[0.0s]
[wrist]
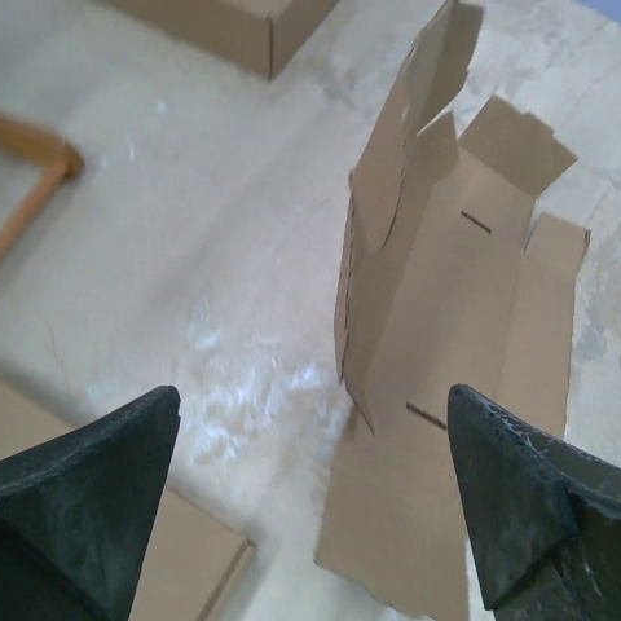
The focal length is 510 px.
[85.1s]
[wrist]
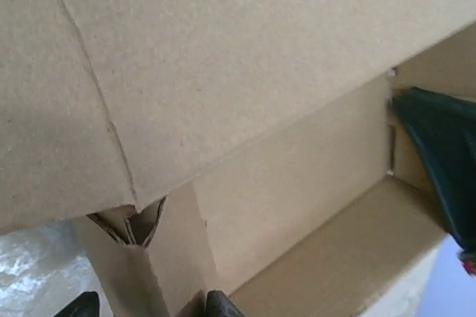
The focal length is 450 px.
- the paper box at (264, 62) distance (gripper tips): 8.2 cm
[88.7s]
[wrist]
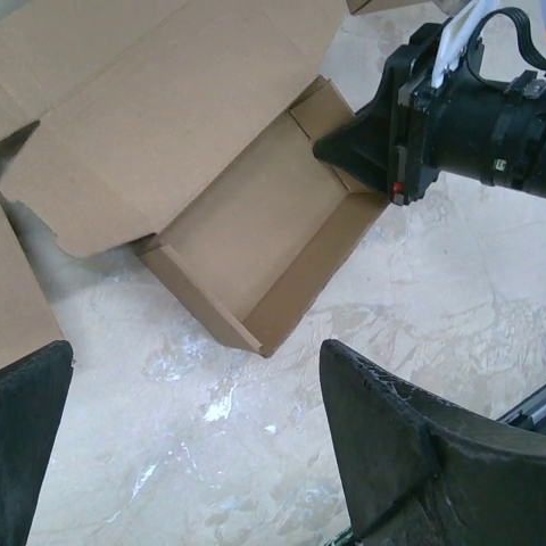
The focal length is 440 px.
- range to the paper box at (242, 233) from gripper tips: 19.4 cm
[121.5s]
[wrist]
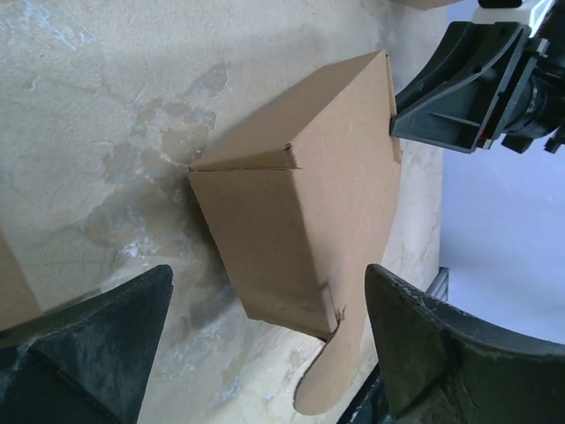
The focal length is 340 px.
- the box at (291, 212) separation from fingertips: 3.0 cm
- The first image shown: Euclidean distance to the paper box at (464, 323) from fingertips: 22.3 cm
